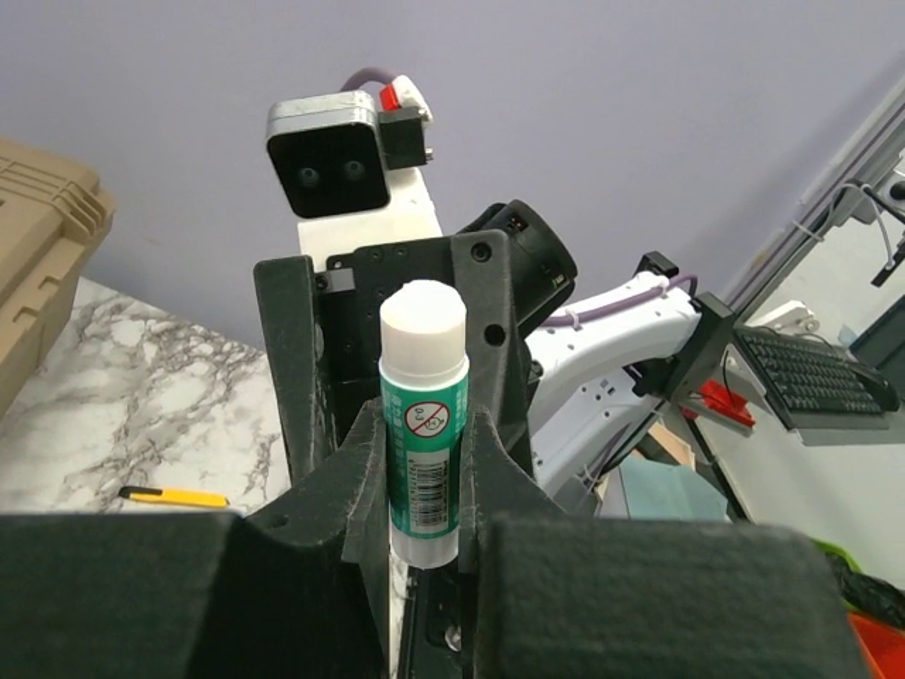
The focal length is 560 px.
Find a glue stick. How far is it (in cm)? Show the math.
Location: (422, 318)
Endpoints: (388, 424), (463, 424)
Span in the image = 463 − 388 = 75 px
Real span ≈ 1.6 cm
Distance = focal length × real span ÷ span in the image = 560 × 1.6 ÷ 75 = 11.9 cm
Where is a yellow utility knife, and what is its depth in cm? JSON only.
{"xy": [161, 495], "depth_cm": 57.4}
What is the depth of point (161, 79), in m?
0.67
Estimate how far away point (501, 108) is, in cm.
68.4
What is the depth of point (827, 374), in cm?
86.9
